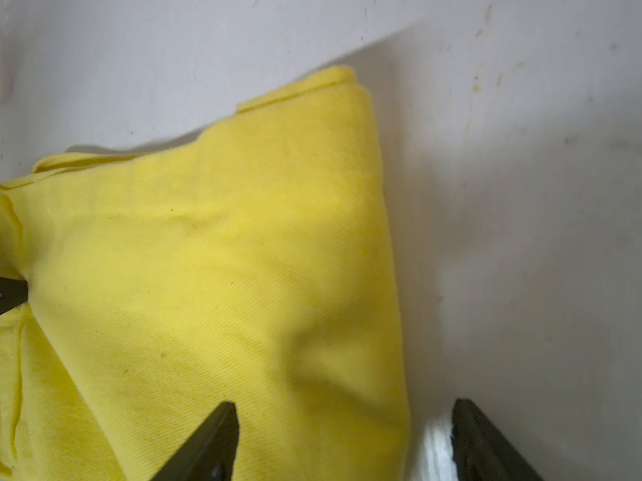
### Distance of pixel x=8, y=397 from the lens? Use a full sentence.
The z-distance from the camera to pixel x=8, y=397 is 28.0 cm.

### Estimate how far from the lens pixel x=352, y=277 is. Use a full sentence.
In this image, the depth of pixel x=352, y=277 is roughly 10.4 cm.

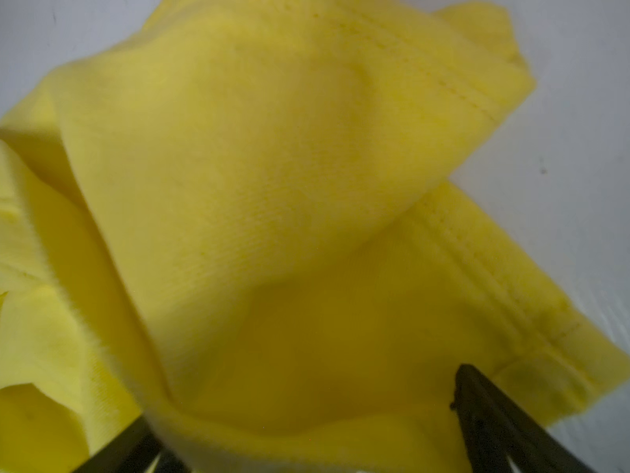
### Distance of pixel x=75, y=107 from the lens? Use a full sentence.
The z-distance from the camera to pixel x=75, y=107 is 8.3 cm.

### Estimate how far from the lens pixel x=107, y=138 is. Use a full sentence.
In this image, the depth of pixel x=107, y=138 is roughly 7.9 cm.

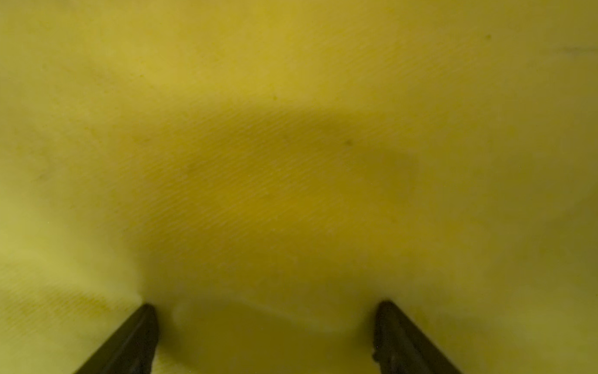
### Distance of pixel x=562, y=11 from the lens? Use a full sentence.
The z-distance from the camera to pixel x=562, y=11 is 9.5 cm.

### Estimate how far from the lens pixel x=532, y=214 is. Use a full sentence.
In this image, the depth of pixel x=532, y=214 is roughly 9.9 cm.

